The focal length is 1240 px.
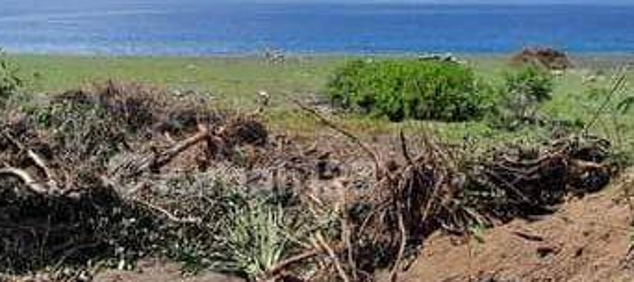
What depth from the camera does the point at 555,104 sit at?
1481cm

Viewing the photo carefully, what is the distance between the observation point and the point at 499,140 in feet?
37.0

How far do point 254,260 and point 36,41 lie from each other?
195 feet

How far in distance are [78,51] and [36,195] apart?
4221cm

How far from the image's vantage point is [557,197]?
30.6ft

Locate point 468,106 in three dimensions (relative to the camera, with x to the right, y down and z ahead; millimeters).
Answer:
(1787, -404, 14821)

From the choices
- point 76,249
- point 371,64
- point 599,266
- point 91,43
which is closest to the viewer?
point 599,266

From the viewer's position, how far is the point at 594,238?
7881mm

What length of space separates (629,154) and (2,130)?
5.69 m

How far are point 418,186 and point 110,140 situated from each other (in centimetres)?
388

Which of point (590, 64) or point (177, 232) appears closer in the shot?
point (177, 232)

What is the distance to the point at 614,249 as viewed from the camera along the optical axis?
7.56 m

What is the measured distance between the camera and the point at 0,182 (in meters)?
10.5

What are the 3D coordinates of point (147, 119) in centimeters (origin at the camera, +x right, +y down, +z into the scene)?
(-169, -21, 1222)

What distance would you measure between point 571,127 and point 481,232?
12.3ft

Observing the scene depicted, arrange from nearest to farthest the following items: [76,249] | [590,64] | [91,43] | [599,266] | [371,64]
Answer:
[599,266] < [76,249] < [371,64] < [590,64] < [91,43]

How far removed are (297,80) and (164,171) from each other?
1068 cm

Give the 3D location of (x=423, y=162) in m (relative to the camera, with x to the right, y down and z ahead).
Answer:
(0.73, 0.15, 8.60)

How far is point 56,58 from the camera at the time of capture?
2815 centimetres

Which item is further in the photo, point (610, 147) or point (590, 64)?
point (590, 64)

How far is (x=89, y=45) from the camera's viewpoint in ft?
194

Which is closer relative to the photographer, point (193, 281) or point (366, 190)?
point (193, 281)

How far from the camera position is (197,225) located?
889 centimetres
